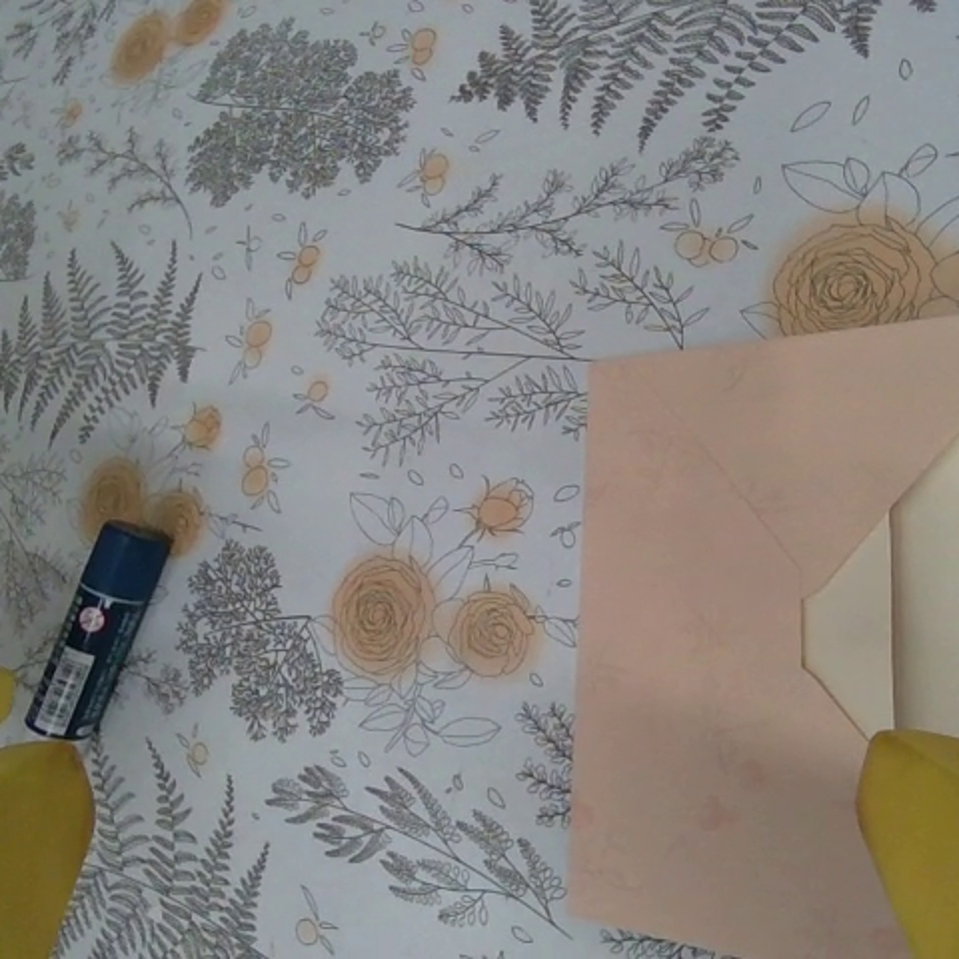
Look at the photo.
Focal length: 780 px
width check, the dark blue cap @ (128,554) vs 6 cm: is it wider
No
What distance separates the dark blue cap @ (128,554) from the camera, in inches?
11.7 in
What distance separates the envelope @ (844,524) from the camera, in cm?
20.2 cm
